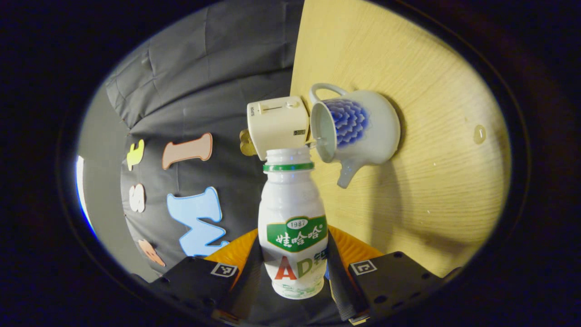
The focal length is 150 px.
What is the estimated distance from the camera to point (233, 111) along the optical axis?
0.612 meters

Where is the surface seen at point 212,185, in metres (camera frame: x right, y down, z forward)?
(-0.321, 0.091, 0.522)

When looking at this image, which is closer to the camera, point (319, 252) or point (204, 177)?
point (319, 252)

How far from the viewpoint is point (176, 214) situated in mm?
471

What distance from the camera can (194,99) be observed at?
58.1 centimetres

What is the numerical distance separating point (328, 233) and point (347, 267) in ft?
0.176

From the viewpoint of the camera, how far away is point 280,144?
1.311 feet

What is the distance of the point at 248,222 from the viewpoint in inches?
19.57

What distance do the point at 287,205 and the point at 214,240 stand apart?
57.3 cm

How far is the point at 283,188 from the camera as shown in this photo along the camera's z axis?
10.2cm

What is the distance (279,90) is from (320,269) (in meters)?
0.701

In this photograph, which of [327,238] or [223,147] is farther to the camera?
[223,147]

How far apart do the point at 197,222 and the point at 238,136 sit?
46.1 centimetres

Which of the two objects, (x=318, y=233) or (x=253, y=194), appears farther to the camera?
(x=253, y=194)

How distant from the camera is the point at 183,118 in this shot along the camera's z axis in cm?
61.6

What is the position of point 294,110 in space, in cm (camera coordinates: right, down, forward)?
(0.9, -16.0, 34.9)

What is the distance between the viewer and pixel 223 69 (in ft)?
1.378
